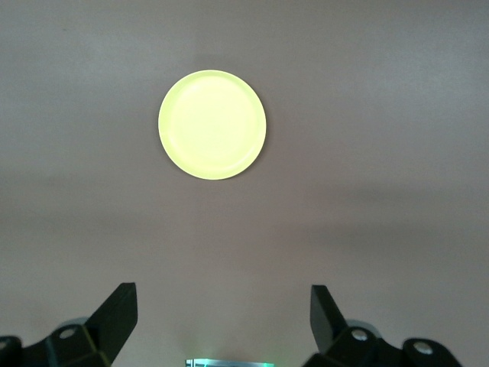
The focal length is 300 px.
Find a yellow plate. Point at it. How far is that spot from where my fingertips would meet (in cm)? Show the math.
Where the fingertips would meet: at (226, 292), depth ≈ 16.4 cm
Yellow plate: at (211, 120), depth ≈ 51.0 cm
Forward = object depth − fingertip depth = 51.0 − 16.4 = 34.6 cm
Right of the fingertips ≈ -5.0 cm
Down from the fingertips ≈ -17.0 cm
Total distance = √(forward² + right² + down²) = √(34.6² + (-5.0)² + (-17.0)²) = 38.9 cm
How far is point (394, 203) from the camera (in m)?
0.541
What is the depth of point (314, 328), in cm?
13.9
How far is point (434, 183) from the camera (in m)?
0.530
